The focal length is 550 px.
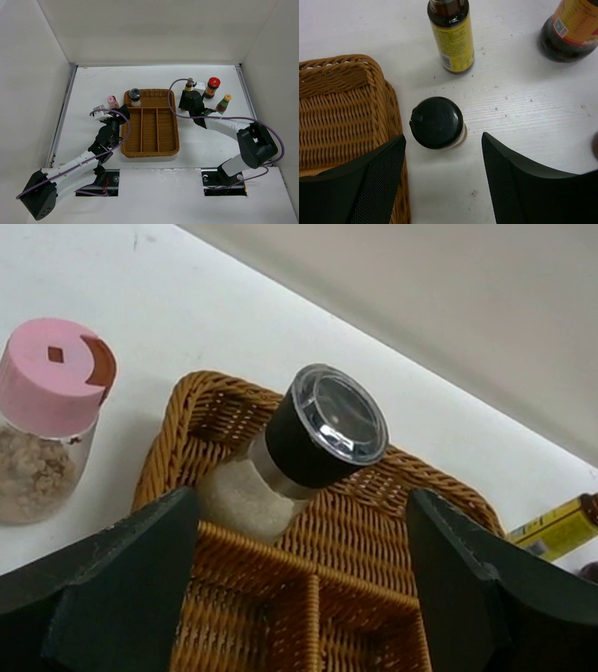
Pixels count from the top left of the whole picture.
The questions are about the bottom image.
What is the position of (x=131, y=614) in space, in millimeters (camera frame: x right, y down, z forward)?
(-31, 31, 103)

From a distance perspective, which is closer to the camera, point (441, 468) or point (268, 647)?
point (268, 647)

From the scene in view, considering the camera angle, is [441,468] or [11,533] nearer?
[11,533]

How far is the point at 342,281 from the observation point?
24.74 inches

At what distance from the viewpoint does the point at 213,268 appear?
54.7cm

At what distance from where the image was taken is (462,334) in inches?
26.70

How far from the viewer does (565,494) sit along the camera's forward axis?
2.310 ft

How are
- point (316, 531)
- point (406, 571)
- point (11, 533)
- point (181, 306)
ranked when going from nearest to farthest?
point (11, 533)
point (316, 531)
point (406, 571)
point (181, 306)

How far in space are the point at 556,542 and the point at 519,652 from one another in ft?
1.578

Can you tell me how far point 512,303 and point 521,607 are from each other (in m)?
0.647

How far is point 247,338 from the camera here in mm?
513

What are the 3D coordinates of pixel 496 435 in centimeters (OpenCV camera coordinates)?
(25.2, -1.5, 68.9)

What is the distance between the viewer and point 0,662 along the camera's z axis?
6.3 centimetres

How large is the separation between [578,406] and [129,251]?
62.3 cm

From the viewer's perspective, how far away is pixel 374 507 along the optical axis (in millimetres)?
456

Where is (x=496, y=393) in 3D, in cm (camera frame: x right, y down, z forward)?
(27.6, -7.6, 75.5)

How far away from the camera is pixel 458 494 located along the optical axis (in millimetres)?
453

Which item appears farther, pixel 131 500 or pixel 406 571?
pixel 406 571

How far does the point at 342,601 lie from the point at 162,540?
0.240 metres

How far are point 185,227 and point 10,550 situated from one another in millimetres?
389

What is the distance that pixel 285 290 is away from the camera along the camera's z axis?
1.967 feet

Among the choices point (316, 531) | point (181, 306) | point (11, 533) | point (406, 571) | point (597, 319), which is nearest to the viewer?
point (11, 533)

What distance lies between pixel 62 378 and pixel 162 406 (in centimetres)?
16.6
